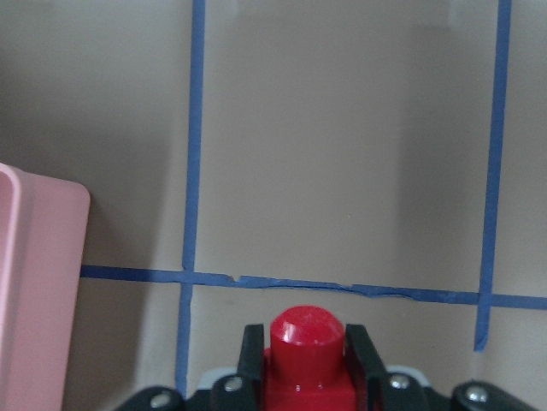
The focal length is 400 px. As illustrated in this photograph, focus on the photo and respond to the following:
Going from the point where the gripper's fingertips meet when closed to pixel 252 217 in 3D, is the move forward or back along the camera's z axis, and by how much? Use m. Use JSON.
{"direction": "forward", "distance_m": 0.154}

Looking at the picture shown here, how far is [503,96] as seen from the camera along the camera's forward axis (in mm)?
310

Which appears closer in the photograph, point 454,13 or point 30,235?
point 30,235

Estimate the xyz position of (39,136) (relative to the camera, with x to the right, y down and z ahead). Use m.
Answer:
(-0.186, -0.056, 0.314)

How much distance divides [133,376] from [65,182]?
0.530ft

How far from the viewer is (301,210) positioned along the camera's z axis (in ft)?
1.029

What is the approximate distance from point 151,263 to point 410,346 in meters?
0.216

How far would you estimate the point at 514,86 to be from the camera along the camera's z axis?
12.18 inches

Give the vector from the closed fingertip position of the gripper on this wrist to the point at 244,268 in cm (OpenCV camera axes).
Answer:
(-3.6, -0.9, 15.5)

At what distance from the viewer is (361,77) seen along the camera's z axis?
31.1cm

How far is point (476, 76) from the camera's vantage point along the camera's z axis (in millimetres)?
310

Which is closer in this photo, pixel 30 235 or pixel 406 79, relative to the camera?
pixel 30 235

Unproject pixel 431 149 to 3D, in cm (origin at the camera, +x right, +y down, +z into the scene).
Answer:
(12.3, -4.5, 31.1)

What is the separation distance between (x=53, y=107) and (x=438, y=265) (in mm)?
330

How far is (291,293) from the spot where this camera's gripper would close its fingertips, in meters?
0.155

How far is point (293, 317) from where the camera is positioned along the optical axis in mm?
151

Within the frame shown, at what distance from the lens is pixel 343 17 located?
0.309 metres

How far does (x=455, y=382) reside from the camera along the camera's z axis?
316 millimetres

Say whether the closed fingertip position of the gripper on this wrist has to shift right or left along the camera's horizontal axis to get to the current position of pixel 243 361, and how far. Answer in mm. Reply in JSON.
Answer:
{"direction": "left", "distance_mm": 22}

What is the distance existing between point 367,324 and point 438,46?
0.226 metres

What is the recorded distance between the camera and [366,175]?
0.312m

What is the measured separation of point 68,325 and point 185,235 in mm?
113

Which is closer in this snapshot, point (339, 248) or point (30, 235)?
point (30, 235)

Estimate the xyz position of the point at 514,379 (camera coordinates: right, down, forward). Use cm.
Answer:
(19.2, 13.8, 31.6)

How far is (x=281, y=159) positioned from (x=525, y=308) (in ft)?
0.743
